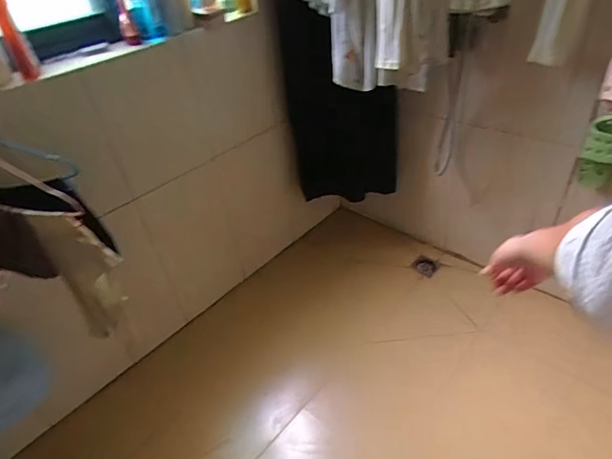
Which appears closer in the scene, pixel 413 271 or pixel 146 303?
pixel 146 303

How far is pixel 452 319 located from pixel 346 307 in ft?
1.242

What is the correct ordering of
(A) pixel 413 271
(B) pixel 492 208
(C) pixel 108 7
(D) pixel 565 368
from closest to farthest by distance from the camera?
(C) pixel 108 7 → (D) pixel 565 368 → (B) pixel 492 208 → (A) pixel 413 271

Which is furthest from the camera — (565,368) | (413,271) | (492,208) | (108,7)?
(413,271)

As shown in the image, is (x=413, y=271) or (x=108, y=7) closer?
(x=108, y=7)

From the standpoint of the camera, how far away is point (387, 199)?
5.328 ft

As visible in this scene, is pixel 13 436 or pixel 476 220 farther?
pixel 476 220

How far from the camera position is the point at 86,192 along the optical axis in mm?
1173

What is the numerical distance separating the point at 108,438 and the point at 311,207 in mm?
1108

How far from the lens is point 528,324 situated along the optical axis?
4.574ft

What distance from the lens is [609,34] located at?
38.81 inches

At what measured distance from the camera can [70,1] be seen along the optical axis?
1123 millimetres

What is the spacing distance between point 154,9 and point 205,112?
0.359 metres

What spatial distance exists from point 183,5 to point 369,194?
912 mm

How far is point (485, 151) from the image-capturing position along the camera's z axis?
1333mm

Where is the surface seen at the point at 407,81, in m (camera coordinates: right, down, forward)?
(0.290, -0.423, 1.177)

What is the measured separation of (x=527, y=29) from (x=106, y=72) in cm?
107.7

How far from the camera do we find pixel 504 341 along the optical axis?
1383 mm

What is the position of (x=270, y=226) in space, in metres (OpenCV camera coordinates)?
(-0.148, -0.011, 1.729)

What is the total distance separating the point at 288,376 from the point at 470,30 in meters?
1.125

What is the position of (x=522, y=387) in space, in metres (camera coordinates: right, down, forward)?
(0.667, 0.487, 1.269)

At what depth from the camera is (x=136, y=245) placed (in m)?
1.371

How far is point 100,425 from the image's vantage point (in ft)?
4.262
